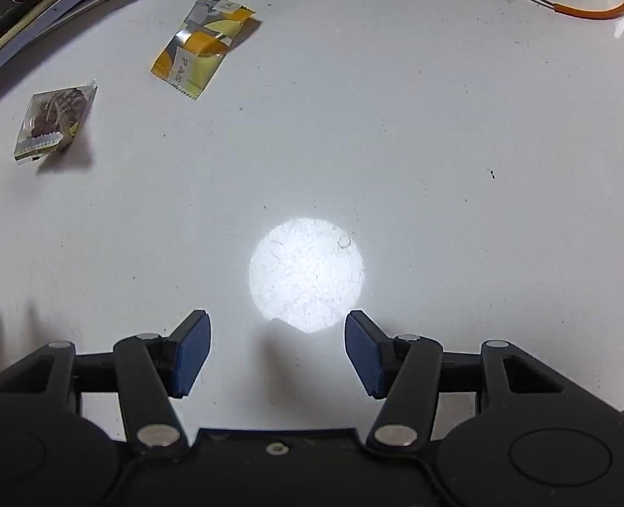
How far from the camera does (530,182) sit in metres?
0.20

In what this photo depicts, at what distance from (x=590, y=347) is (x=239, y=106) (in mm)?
253

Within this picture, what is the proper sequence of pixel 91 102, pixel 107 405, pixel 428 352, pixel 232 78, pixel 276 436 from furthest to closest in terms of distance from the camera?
1. pixel 91 102
2. pixel 232 78
3. pixel 107 405
4. pixel 428 352
5. pixel 276 436

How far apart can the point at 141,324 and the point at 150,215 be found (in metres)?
0.07

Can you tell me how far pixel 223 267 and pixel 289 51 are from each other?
0.479ft

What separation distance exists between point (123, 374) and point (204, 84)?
0.735ft

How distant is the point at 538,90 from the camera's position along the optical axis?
206 mm

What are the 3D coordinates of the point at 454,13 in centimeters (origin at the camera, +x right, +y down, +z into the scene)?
(10.0, -15.7, 22.4)

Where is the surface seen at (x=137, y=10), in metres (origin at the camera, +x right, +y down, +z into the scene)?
(-0.150, -0.210, 0.281)

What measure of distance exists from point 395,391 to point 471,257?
0.14 meters

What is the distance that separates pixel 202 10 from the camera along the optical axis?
24.5cm

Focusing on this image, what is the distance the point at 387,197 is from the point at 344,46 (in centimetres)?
10.6

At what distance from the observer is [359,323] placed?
12.3cm

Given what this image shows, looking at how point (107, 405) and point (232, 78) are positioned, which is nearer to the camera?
point (107, 405)

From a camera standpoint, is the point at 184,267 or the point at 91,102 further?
the point at 91,102

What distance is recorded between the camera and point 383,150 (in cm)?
21.8

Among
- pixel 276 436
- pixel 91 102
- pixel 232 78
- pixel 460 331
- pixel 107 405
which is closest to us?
pixel 276 436

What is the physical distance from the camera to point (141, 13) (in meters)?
0.28

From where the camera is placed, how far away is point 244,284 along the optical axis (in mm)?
219

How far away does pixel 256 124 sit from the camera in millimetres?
236

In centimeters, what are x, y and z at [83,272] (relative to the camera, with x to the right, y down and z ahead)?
(-15.3, 1.5, 24.2)

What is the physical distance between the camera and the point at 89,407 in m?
0.22

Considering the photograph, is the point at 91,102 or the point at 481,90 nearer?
the point at 481,90
